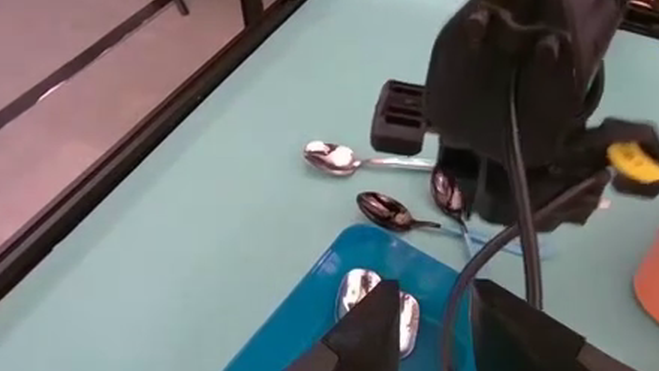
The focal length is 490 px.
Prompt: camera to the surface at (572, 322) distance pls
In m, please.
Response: Approximately 0.361 m.

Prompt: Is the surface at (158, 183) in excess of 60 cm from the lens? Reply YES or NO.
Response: NO.

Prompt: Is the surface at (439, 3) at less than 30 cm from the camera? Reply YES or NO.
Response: NO.

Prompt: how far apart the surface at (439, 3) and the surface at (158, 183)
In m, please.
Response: Approximately 0.441 m.

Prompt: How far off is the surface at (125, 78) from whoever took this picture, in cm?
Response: Approximately 209.3 cm.

